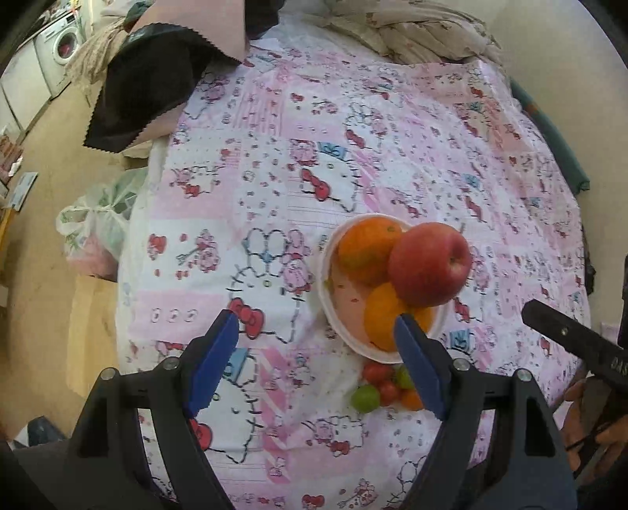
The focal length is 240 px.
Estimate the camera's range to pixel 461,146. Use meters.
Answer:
0.497
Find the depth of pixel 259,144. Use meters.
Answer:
0.338
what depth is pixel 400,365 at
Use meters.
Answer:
0.259
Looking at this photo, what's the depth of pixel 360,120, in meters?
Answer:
0.434
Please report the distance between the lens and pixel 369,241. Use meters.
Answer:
0.252
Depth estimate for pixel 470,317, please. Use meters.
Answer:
0.333
